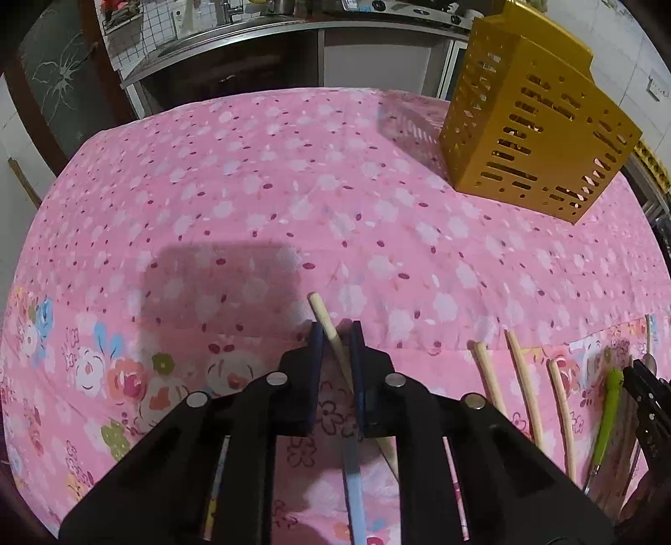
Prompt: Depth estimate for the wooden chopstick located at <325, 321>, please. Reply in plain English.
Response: I'd estimate 0.125 m.

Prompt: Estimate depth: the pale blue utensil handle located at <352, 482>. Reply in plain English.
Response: It's about 0.090 m away.

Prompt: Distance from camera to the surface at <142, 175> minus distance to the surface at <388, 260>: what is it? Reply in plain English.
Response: It's 0.036 m farther away.

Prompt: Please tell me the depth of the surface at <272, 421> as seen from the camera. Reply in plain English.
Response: The camera is 0.063 m from the surface at <272, 421>.

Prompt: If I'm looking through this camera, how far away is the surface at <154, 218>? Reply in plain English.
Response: Roughly 0.157 m.

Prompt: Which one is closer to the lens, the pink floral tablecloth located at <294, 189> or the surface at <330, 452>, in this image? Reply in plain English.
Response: The nearer one is the surface at <330, 452>.

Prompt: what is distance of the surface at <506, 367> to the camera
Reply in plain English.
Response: About 0.115 m from the camera.

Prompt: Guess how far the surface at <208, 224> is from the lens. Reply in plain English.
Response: 0.154 m.

